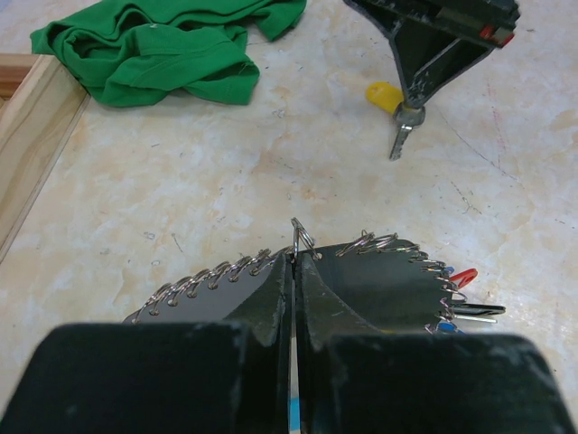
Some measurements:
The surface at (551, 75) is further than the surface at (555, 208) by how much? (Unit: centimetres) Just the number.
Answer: 5.1
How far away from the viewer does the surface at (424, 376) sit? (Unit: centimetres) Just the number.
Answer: 3.1
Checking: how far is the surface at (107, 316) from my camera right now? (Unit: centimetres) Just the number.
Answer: 25.7
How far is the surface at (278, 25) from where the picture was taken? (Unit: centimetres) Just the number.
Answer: 35.4
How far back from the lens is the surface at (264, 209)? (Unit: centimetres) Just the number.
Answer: 27.9
